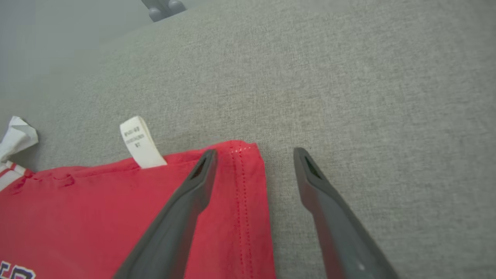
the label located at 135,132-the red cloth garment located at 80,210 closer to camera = label
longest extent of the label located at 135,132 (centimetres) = 3
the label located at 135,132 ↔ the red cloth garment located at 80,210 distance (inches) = 4
